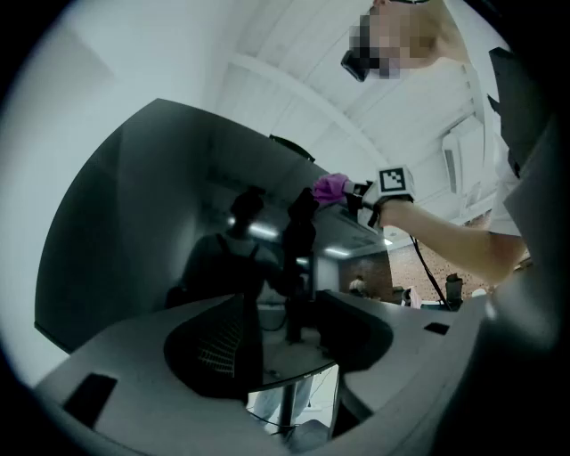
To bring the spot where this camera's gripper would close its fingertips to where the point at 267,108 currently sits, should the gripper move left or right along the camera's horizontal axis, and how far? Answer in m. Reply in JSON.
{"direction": "left", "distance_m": 0.184}

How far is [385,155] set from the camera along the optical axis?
4.939ft

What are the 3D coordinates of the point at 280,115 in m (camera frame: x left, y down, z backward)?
(0.042, -1.248, -1.247)

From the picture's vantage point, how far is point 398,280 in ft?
11.195

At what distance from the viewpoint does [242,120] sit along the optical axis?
129.8 cm

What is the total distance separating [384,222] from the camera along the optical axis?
0.245 metres

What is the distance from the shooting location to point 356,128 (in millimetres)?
1231

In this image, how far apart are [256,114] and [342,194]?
1.556 meters

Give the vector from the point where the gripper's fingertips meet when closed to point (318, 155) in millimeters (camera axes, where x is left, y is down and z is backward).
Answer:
(-472, -1051, -1602)

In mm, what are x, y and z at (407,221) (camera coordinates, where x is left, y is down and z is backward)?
(-236, -11, -203)

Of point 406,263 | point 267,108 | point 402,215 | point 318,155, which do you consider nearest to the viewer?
point 402,215

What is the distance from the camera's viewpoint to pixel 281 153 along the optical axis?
1.329ft

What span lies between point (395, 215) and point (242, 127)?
47.4 centimetres

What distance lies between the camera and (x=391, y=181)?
0.716ft

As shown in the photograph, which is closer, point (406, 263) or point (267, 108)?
point (267, 108)

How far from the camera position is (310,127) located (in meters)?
1.363

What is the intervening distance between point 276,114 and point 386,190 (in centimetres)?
158.7

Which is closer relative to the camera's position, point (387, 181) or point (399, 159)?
point (387, 181)

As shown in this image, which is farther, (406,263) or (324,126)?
(406,263)

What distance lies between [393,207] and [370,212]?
0.051 m

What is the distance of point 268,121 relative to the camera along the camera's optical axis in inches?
51.97

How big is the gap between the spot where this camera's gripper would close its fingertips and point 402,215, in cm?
25.6

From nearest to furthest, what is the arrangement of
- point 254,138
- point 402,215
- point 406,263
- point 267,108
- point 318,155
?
point 402,215, point 254,138, point 267,108, point 318,155, point 406,263

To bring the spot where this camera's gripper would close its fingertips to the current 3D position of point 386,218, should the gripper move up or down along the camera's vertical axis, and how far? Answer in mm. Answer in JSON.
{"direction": "up", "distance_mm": 70}

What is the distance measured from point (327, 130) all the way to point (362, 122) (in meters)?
0.425

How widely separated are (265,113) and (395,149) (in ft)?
5.782

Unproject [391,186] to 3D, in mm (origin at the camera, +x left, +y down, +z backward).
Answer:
(-212, -80, -218)
